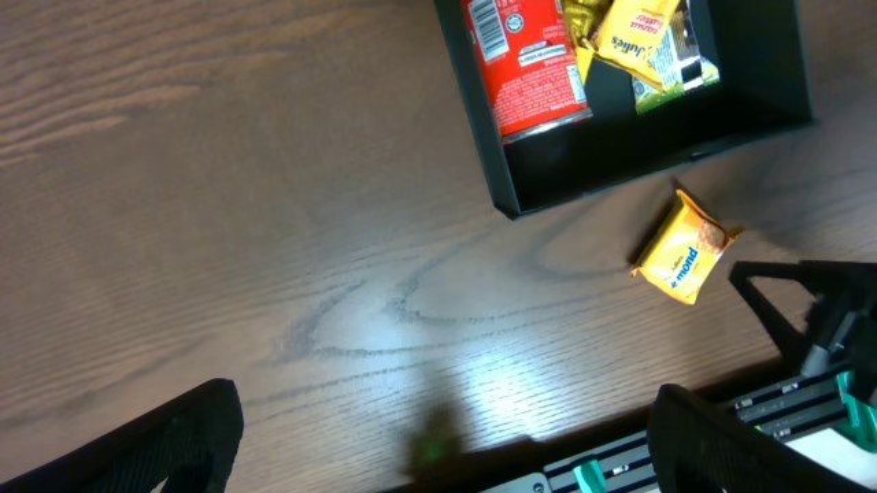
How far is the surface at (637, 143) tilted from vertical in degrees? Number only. 87
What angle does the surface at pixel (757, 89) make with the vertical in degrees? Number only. 1
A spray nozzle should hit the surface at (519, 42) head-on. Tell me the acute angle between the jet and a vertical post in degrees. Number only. 8
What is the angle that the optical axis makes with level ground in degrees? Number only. 79
